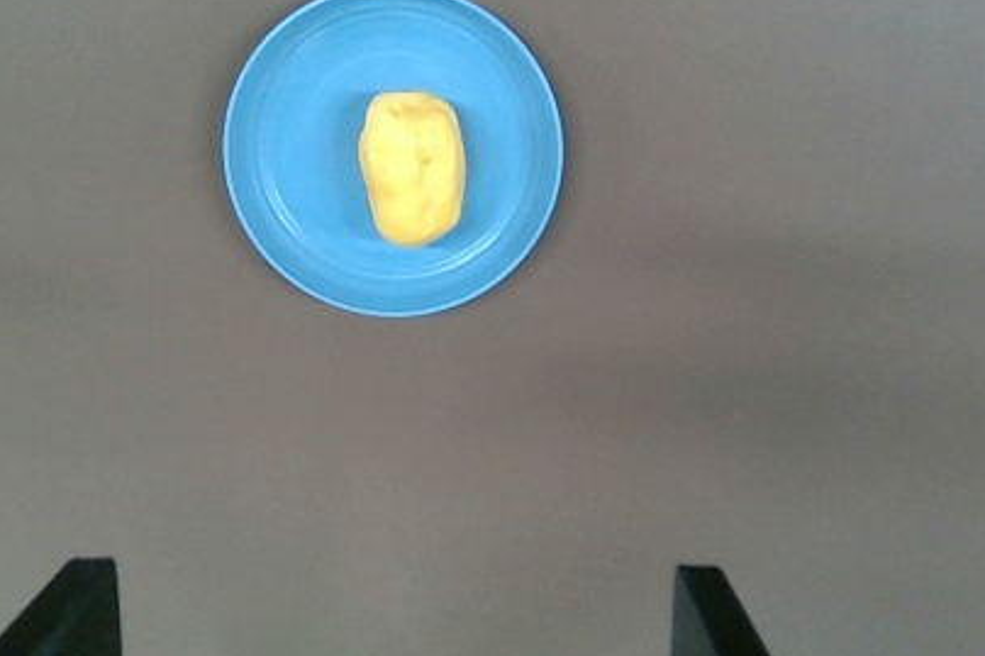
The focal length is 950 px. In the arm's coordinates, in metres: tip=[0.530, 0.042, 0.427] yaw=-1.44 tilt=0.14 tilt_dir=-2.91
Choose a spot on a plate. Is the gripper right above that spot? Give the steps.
Plate: at (376, 37)
Where the gripper would land: (431, 177)
Offset right in the image ≈ -0.031 m
Offset up in the image ≈ 0.076 m
Image right, in the arm's axes = (cos(yaw), sin(yaw)) = (cos(-1.44), sin(-1.44)) = (0.130, -0.991)
Image up, in the arm's axes = (-sin(yaw), cos(yaw)) = (0.991, 0.130)
Move = offset right * image right + offset up * image up = -0.031 * (0.130, -0.991) + 0.076 * (0.991, 0.130) = (0.071, 0.041) m
Goal = tip + move = (0.530, 0.042) + (0.071, 0.041) = (0.601, 0.083) m
Length of the move = sqrt(0.071^2 + 0.041^2) = 0.082 m
Lined up (within 0.02 m)? 0.082 >= 0.02, so no
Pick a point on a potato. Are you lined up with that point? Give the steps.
Potato: at (408, 147)
Where the gripper would land: (431, 177)
Offset right in the image ≈ -0.013 m
Offset up in the image ≈ 0.017 m
Image right, in the arm's axes = (cos(yaw), sin(yaw)) = (cos(-1.44), sin(-1.44)) = (0.130, -0.991)
Image up, in the arm's axes = (-sin(yaw), cos(yaw)) = (0.991, 0.130)
Move = offset right * image right + offset up * image up = -0.013 * (0.130, -0.991) + 0.017 * (0.991, 0.130) = (0.015, 0.015) m
Goal = tip + move = (0.530, 0.042) + (0.015, 0.015) = (0.545, 0.057) m
Length of the move = sqrt(0.015^2 + 0.015^2) = 0.021 m
Lined up (within 0.02 m)? 0.021 >= 0.02, so no
